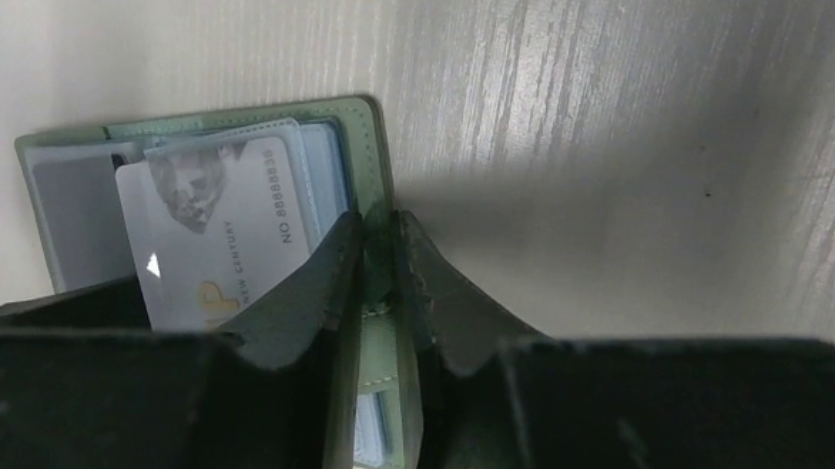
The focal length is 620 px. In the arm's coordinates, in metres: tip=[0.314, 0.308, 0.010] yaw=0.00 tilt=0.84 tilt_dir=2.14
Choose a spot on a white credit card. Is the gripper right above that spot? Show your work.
White credit card: pixel (211, 207)
Spot straight below the gripper: (381, 220)
Error right in the picture ~ -0.045 m
Error up in the picture ~ -0.001 m
Picture right, in the arm's axes = (cos(yaw), sin(yaw)) = (cos(0.00), sin(0.00)) = (1.000, 0.000)
Picture up, in the arm's axes = (-sin(yaw), cos(yaw)) = (0.000, 1.000)
Move = error right * picture right + error up * picture up = -0.045 * (1.000, 0.000) + (-0.001) * (0.000, 1.000) = (-0.045, -0.001) m
Goal = tip + move = (0.314, 0.308) + (-0.045, -0.001) = (0.269, 0.307) m
Length of the move = sqrt((-0.045)**2 + (-0.001)**2) = 0.045 m
Lined up (within 0.02 m)? 0.045 >= 0.02, so no
